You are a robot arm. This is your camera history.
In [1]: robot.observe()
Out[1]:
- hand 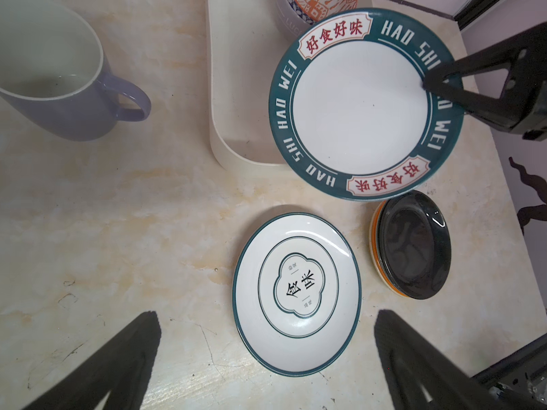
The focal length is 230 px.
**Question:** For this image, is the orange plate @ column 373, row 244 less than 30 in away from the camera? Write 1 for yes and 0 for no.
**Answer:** 1

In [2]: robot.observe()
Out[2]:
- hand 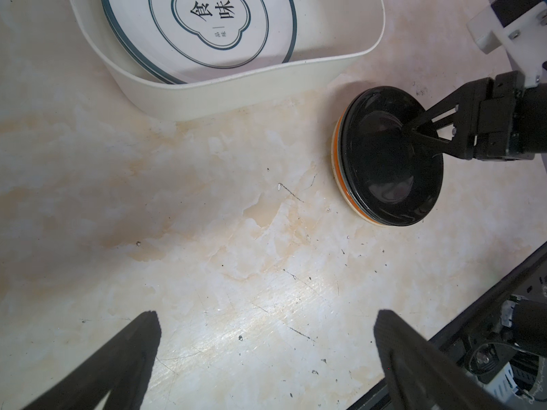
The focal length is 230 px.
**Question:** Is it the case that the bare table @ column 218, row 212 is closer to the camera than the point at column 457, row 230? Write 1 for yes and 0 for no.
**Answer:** 1

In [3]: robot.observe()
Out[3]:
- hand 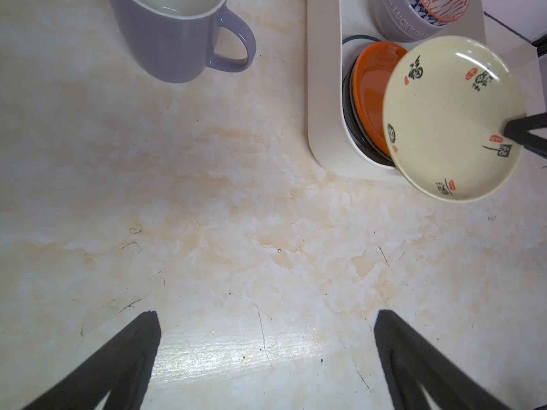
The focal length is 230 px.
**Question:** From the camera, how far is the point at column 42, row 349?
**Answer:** It's about 6.7 in away.

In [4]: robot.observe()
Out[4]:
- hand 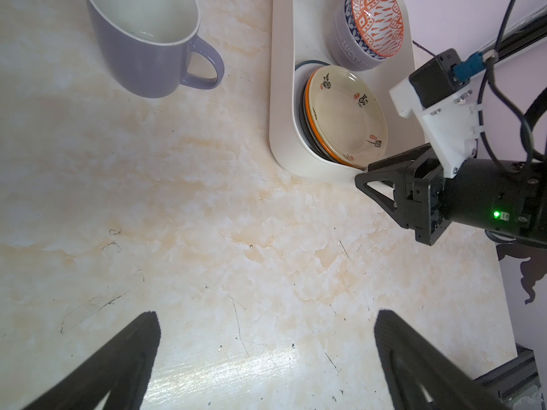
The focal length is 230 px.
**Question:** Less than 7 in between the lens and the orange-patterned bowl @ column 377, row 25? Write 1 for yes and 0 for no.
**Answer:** 0

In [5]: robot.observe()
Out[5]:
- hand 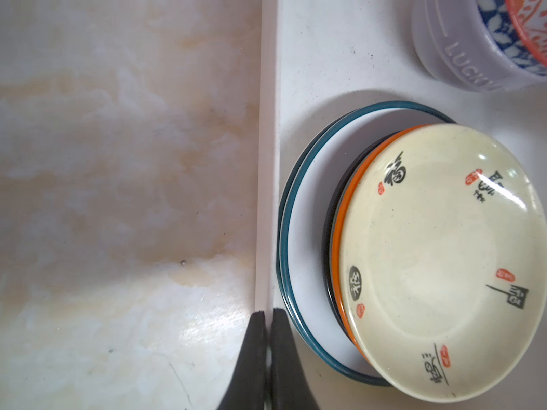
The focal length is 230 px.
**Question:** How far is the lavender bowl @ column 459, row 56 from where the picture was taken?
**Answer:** Looks like 5.6 in.

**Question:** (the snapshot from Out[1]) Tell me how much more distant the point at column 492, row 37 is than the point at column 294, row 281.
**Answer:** My estimate is 11.2 in.

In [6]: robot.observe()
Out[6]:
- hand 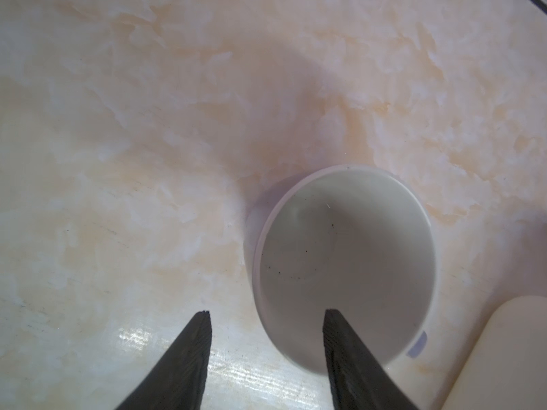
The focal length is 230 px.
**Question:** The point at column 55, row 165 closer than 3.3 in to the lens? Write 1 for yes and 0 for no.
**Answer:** 0

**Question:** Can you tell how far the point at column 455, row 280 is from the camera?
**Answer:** 8.6 in.

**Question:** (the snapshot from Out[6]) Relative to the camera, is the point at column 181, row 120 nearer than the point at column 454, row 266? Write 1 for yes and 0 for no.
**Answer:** 1

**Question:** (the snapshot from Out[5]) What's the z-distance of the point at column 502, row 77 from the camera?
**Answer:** That's 5.5 in.

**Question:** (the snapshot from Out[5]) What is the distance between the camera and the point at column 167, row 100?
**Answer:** Estimated at 5.7 in.

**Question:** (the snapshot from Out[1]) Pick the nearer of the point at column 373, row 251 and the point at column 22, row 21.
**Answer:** The point at column 22, row 21, by the look of it.

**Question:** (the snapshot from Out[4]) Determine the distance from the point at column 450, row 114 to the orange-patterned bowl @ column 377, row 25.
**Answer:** Best guess: 11.2 in.

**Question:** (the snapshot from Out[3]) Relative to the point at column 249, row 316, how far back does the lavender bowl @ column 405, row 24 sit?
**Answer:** Approximately 2.8 in.

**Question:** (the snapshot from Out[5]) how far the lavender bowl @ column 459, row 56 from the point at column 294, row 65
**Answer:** About 3.9 in apart.

